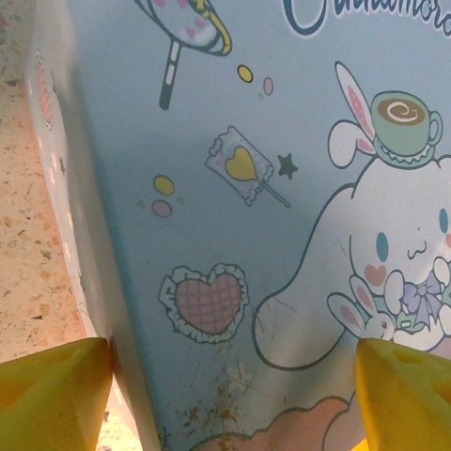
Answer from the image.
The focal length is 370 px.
1. The pale blue lid located at 301,188: lateral and vertical shift needed to align the TCP (mm)?
right by 16 / up by 42
2. How far is it, along the gripper's heading, from the fingertips to the pale blue lid located at 301,188 (mm)? Just the number.
11
